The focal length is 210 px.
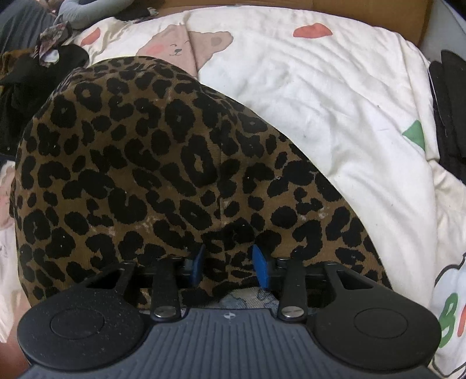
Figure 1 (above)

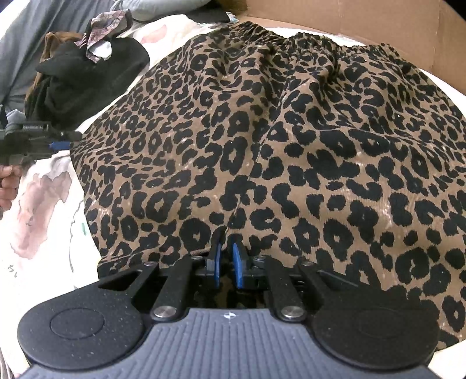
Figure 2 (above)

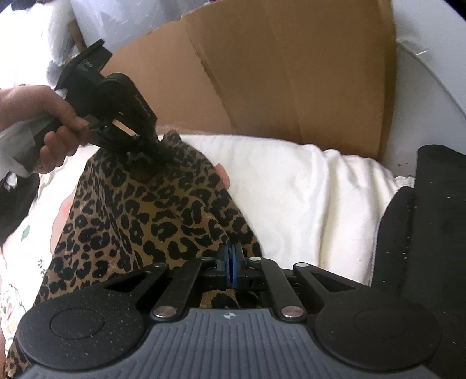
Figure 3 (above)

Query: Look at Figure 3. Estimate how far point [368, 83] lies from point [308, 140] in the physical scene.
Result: 120mm.
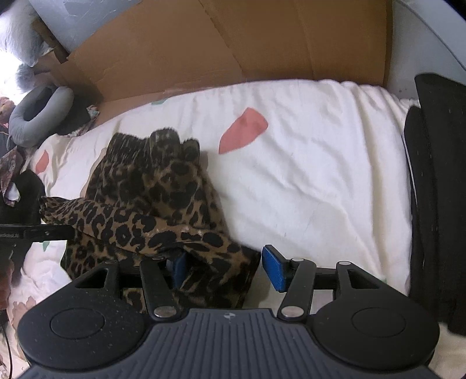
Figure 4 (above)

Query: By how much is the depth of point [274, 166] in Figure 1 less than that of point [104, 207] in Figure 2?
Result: 43mm.
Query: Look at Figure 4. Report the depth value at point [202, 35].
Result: 250mm.
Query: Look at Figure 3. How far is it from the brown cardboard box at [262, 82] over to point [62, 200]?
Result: 419mm.
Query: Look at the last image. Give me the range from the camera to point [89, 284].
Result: 65mm.
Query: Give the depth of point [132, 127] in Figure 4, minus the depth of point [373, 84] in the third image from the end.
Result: 206mm.
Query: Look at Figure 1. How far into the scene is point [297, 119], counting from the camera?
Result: 186mm.
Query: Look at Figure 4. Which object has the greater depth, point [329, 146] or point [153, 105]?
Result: Point [153, 105].
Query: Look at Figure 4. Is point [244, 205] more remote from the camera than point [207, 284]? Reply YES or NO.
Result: YES.
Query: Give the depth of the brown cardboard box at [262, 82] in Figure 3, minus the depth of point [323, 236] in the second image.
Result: 102mm.
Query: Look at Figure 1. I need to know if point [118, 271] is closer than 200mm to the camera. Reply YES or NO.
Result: YES.
